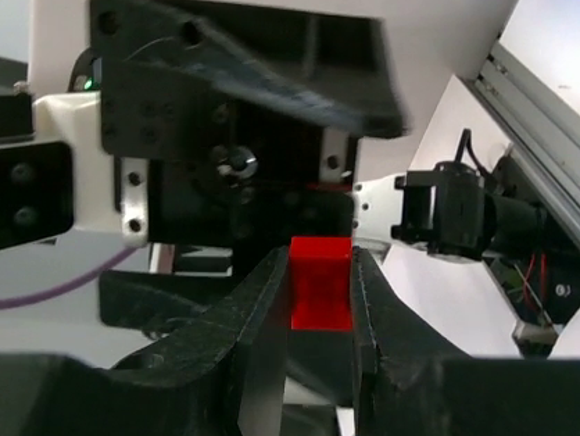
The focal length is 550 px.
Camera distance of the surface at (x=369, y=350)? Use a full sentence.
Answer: Looking through the camera, the surface at (x=369, y=350) is about 80 millimeters away.
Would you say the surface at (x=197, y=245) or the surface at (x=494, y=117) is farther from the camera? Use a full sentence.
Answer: Of the pair the surface at (x=197, y=245) and the surface at (x=494, y=117), the one farther out is the surface at (x=494, y=117).
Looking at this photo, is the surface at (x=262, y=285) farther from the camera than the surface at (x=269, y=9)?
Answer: No.
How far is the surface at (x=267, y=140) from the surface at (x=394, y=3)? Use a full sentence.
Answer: The real-world distance between the surface at (x=267, y=140) and the surface at (x=394, y=3) is approximately 540 millimeters.
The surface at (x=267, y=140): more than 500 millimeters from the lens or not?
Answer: No.
